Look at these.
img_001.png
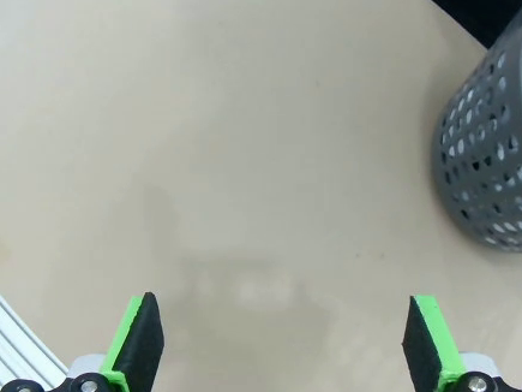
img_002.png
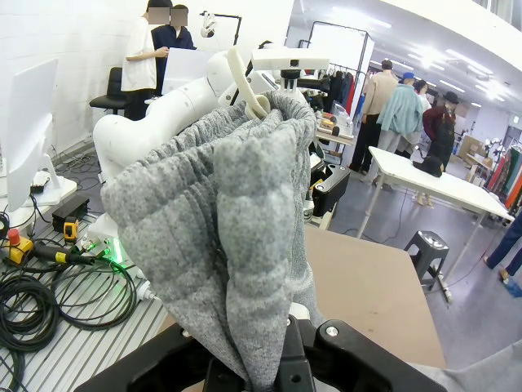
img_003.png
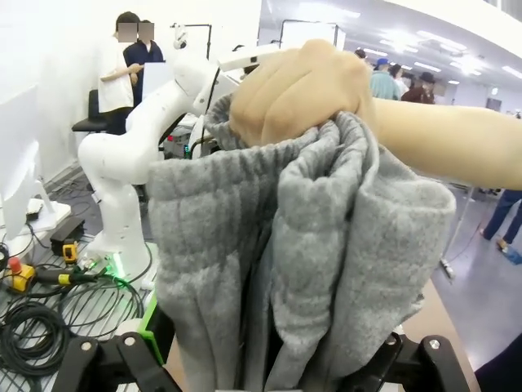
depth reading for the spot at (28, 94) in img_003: 72.1 centimeters
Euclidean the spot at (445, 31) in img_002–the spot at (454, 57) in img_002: 124.7 centimeters
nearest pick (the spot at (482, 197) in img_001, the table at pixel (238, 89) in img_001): The spot at (482, 197) in img_001
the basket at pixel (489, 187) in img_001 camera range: 32.1 centimeters
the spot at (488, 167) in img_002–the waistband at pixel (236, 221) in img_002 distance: 539.1 centimeters
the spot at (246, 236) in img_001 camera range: 40.3 centimeters
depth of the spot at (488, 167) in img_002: 384.9 centimeters
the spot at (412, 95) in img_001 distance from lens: 44.7 centimeters
